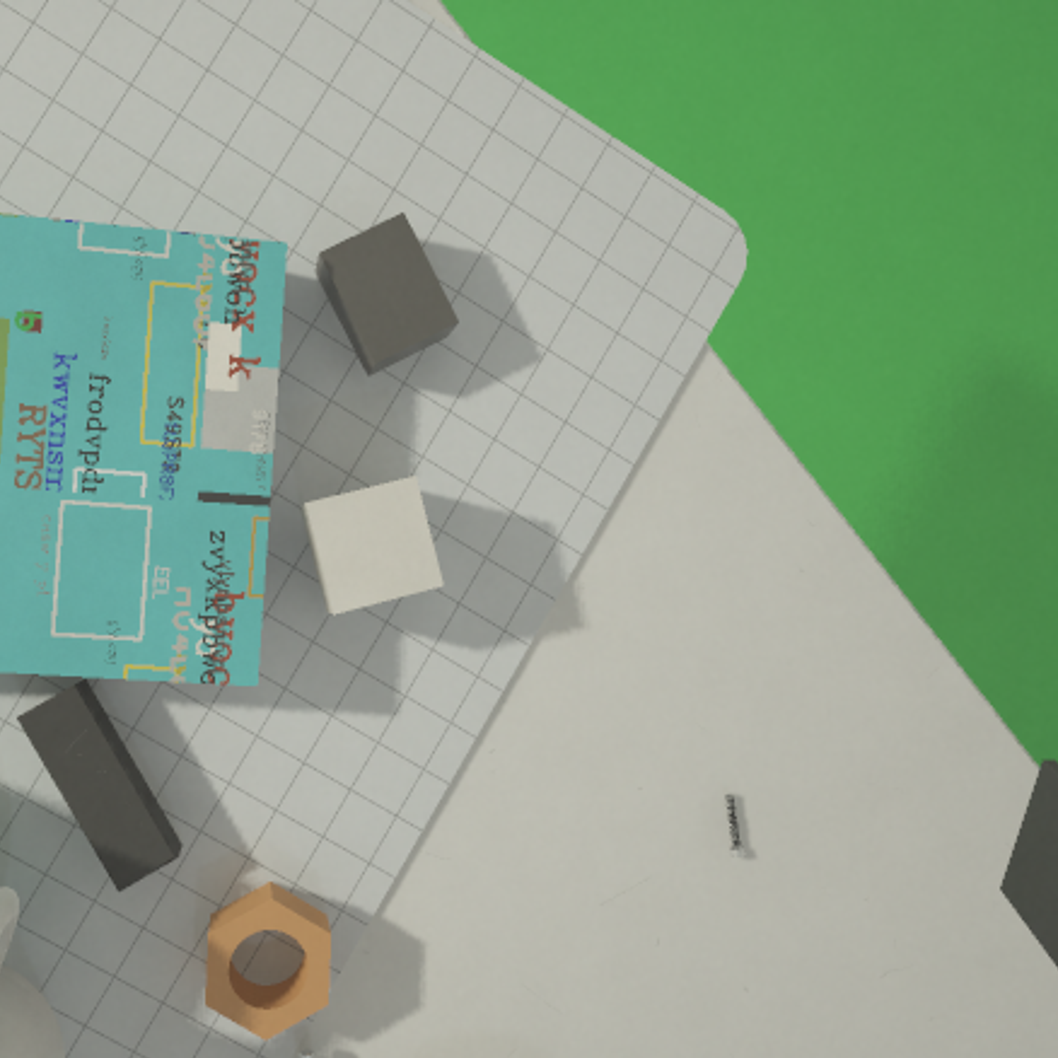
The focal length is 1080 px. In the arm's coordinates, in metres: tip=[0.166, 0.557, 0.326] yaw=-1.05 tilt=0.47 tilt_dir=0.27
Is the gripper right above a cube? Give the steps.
Cube: pixel (370, 544)
Going straight down, the gripper lands at: (322, 654)
Error right in the picture ≈ 0.012 m
Error up in the picture ≈ 0.036 m
Picture right, in the arm's axes = (cos(yaw), sin(yaw)) = (cos(-1.05), sin(-1.05)) = (0.498, -0.867)
Picture up, in the arm's axes = (-sin(yaw), cos(yaw)) = (0.867, 0.498)
Move = error right · picture right + error up · picture up = 0.012 · (0.498, -0.867) + 0.036 · (0.867, 0.498) = (0.037, 0.008) m
New position = tip + move = (0.166, 0.557) + (0.037, 0.008) = (0.203, 0.565) m
Length of the move = √(0.037² + 0.008²) = 0.038 m
Lined up (within 0.02 m)? 0.038 ≥ 0.02, so no
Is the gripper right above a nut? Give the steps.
Nut: pixel (276, 998)
Going straight down, the gripper lands at: (322, 654)
Error right in the picture ≈ -0.014 m
Error up in the picture ≈ -0.109 m
Picture right, in the arm's axes = (cos(yaw), sin(yaw)) = (cos(-1.05), sin(-1.05)) = (0.498, -0.867)
Picture up, in the arm's axes = (-sin(yaw), cos(yaw)) = (0.867, 0.498)
Move = error right · picture right + error up · picture up = -0.014 · (0.498, -0.867) + (-0.109) · (0.867, 0.498) = (-0.101, -0.042) m
New position = tip + move = (0.166, 0.557) + (-0.101, -0.042) = (0.065, 0.515) m
Length of the move = √((-0.101)² + (-0.042)²) = 0.109 m
Lined up (within 0.02 m)? 0.109 ≥ 0.02, so no
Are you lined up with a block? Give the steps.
Block: pixel (102, 783)
Going straight down, the gripper lands at: (322, 654)
Error right in the picture ≈ -0.069 m
Error up in the picture ≈ -0.039 m
Picture right, in the arm's axes = (cos(yaw), sin(yaw)) = (cos(-1.05), sin(-1.05)) = (0.498, -0.867)
Picture up, in the arm's axes = (-sin(yaw), cos(yaw)) = (0.867, 0.498)
Move = error right · picture right + error up · picture up = -0.069 · (0.498, -0.867) + (-0.039) · (0.867, 0.498) = (-0.068, 0.040) m
New position = tip + move = (0.166, 0.557) + (-0.068, 0.040) = (0.098, 0.597) m
Length of the move = √((-0.068)² + 0.040²) = 0.079 m
Lined up (within 0.02 m)? 0.079 ≥ 0.02, so no
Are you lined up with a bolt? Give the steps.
Bolt: pixel (733, 827)
Going straight down, the gripper lands at: (322, 654)
Error right in the picture ≈ 0.144 m
Error up in the picture ≈ -0.061 m
Picture right, in the arm's axes = (cos(yaw), sin(yaw)) = (cos(-1.05), sin(-1.05)) = (0.498, -0.867)
Picture up, in the arm's axes = (-sin(yaw), cos(yaw)) = (0.867, 0.498)
Move = error right · picture right + error up · picture up = 0.144 · (0.498, -0.867) + (-0.061) · (0.867, 0.498) = (0.019, -0.155) m
New position = tip + move = (0.166, 0.557) + (0.019, -0.155) = (0.185, 0.402) m
Length of the move = √(0.019² + (-0.155)²) = 0.156 m
Lined up (within 0.02 m)? 0.156 ≥ 0.02, so no
